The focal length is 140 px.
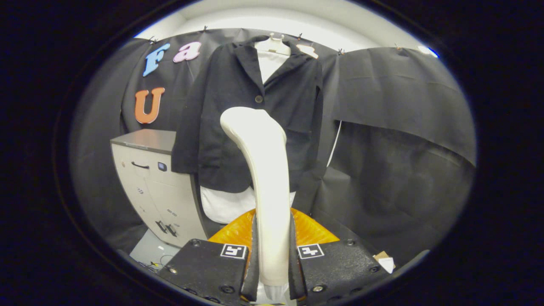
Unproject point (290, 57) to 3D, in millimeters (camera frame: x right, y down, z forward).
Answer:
(50, -392, 356)

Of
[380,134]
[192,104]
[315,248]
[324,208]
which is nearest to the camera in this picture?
[315,248]

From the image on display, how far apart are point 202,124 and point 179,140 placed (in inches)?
3.72

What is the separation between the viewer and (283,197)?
0.392 ft

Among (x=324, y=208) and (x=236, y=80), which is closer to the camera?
(x=236, y=80)

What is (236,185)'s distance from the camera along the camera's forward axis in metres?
0.40

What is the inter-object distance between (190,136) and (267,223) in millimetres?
376

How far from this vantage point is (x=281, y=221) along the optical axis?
10.6cm

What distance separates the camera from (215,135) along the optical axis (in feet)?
1.17

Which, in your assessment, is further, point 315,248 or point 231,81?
point 231,81

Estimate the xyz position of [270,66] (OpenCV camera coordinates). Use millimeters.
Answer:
(-19, -339, 363)

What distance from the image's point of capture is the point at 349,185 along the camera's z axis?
0.86 meters

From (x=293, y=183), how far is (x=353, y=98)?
2.510ft

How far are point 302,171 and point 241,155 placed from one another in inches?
8.33

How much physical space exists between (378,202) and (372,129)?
51.3 cm

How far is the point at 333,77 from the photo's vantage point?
88.2 centimetres

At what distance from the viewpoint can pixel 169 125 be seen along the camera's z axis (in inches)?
28.43

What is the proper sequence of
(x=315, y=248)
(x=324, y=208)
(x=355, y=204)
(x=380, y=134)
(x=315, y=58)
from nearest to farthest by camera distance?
(x=315, y=248), (x=315, y=58), (x=380, y=134), (x=355, y=204), (x=324, y=208)

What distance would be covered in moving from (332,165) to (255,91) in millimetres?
915

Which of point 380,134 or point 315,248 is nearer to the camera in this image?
point 315,248

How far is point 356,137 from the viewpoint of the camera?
0.81 metres

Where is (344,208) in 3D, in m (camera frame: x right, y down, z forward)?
(0.508, 0.463, 0.852)

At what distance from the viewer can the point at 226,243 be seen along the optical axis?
72 millimetres
